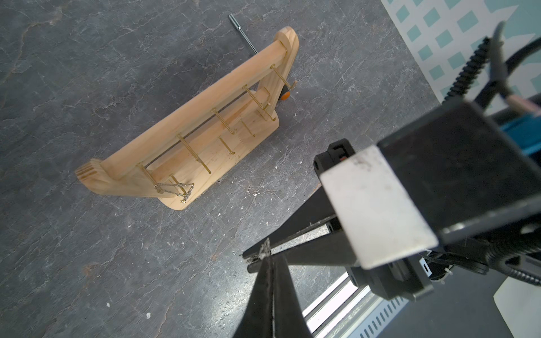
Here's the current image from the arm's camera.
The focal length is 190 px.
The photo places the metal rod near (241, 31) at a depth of 0.394 m.
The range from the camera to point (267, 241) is 0.121 m.
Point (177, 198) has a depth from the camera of 0.313 m.
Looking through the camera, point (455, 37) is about 0.464 m away.
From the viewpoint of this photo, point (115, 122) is 0.319 m away.
